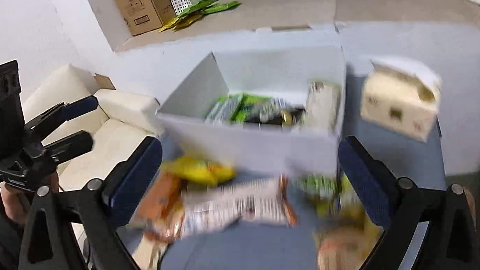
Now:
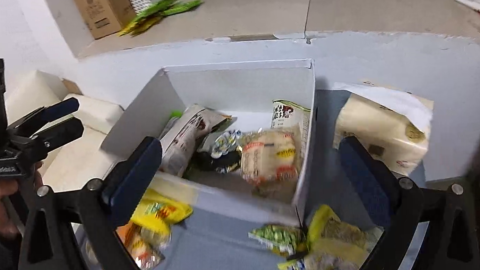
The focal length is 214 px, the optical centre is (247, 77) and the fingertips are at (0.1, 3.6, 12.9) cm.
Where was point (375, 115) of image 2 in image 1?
[393, 82]
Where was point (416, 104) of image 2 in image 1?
[427, 70]
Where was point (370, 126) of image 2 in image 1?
[390, 92]
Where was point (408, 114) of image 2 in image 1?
[419, 75]
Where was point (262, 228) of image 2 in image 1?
[303, 177]
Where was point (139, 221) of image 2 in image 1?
[189, 174]
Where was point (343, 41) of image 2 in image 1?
[366, 30]
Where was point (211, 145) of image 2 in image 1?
[259, 109]
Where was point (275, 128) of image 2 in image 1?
[310, 101]
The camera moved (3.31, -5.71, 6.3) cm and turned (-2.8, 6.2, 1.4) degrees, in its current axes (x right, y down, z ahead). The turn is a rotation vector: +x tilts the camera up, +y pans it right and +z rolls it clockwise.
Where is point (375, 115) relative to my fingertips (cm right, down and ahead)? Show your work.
Same point in image 1: (393, 82)
Lens distortion: too large to triangulate
Estimated depth ≈ 23.3 cm
Right of the camera ≈ 16.2 cm
Down from the camera ≈ 4.8 cm
From the fingertips = (right, down, depth) − fingertips = (16.2, 4.8, 23.3) − (0.1, 3.6, 12.9) = (16.1, 1.2, 10.4) cm
Is that point where the fingertips would close? no
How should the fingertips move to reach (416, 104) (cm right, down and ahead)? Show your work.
Same point in image 1: (427, 70)
Lens distortion: too large to triangulate
Estimated depth ≈ 17.7 cm
Right of the camera ≈ 18.3 cm
Down from the camera ≈ 2.9 cm
From the fingertips = (right, down, depth) − fingertips = (18.3, 2.9, 17.7) − (0.1, 3.6, 12.9) = (18.2, -0.7, 4.8) cm
Is that point where the fingertips would close? no
